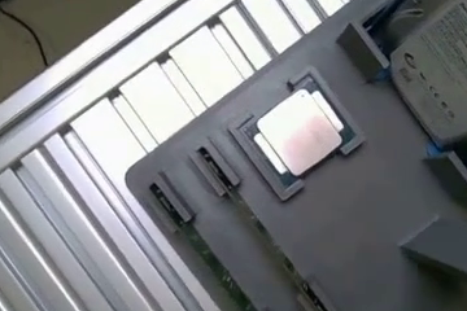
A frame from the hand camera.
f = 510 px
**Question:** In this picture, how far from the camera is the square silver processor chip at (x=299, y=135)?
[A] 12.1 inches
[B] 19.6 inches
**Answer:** A

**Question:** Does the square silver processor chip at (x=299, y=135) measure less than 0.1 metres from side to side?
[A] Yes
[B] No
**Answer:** A

